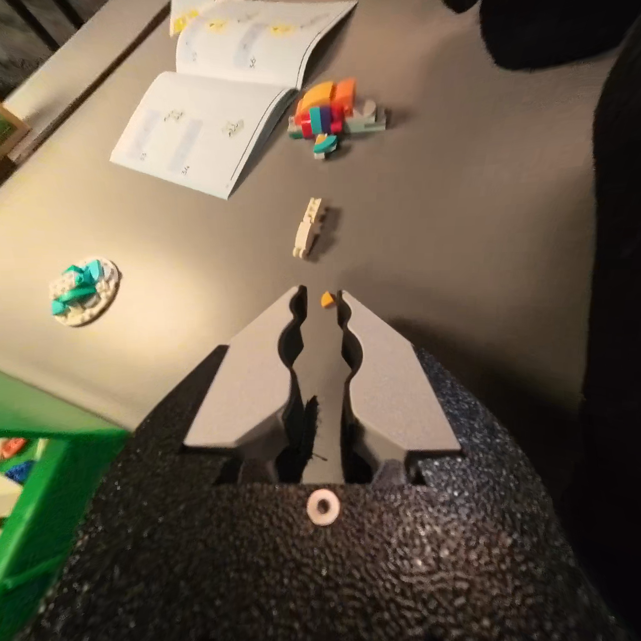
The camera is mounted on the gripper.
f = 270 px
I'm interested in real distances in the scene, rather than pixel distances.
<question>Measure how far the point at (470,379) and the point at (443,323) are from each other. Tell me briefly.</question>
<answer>Straight line: 3.3 cm.</answer>
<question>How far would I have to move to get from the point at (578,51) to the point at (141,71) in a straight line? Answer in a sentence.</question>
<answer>I'd say 44.2 cm.</answer>
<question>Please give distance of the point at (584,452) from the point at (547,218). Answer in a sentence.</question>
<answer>They're about 12.8 cm apart.</answer>
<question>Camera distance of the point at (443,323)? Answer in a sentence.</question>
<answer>The point at (443,323) sits about 15.7 cm away.</answer>
